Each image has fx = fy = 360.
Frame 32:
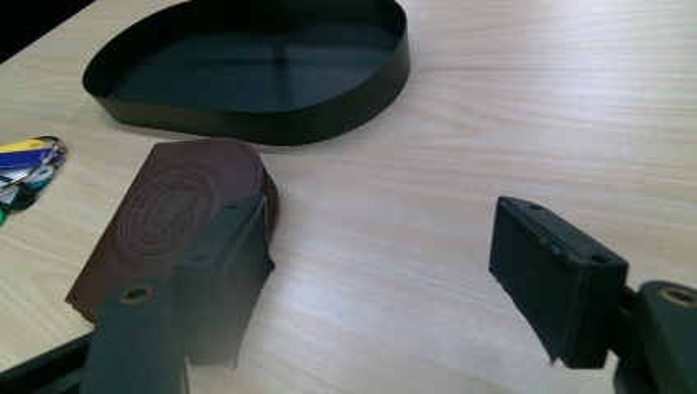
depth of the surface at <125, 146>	0.284 meters
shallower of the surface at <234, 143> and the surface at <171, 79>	The surface at <234, 143>
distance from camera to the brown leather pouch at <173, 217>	0.180 meters
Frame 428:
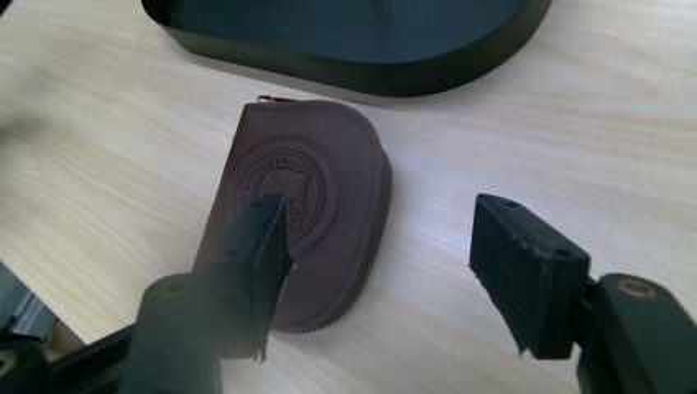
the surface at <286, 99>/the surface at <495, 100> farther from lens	The surface at <286, 99>
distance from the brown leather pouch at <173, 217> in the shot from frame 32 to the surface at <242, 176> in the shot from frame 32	0.040 meters
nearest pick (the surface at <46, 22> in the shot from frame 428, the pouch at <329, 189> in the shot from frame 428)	The pouch at <329, 189> in the shot from frame 428
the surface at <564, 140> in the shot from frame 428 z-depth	0.166 meters
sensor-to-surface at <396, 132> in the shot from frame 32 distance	0.226 meters
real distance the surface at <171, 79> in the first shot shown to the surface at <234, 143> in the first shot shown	0.184 meters
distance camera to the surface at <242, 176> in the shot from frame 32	0.188 meters
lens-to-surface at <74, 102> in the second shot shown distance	0.301 meters
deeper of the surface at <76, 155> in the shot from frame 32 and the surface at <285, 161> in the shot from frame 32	The surface at <76, 155> in the shot from frame 32
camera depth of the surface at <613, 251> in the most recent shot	0.145 meters
